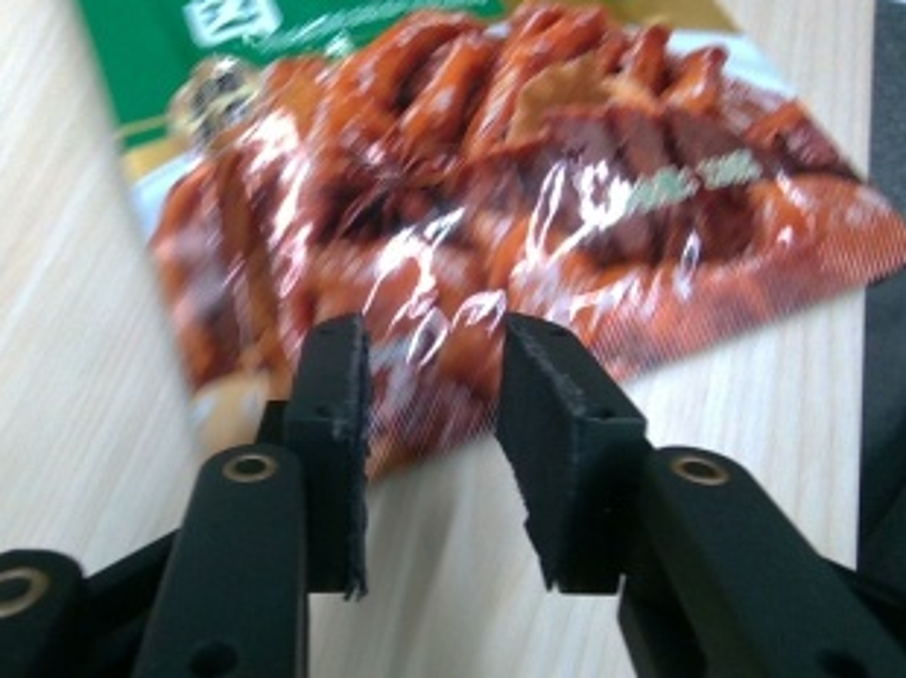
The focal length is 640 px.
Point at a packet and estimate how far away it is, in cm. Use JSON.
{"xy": [434, 165], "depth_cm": 14.2}
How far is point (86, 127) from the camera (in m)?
0.160
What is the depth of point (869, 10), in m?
0.178
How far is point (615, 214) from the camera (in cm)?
14.1
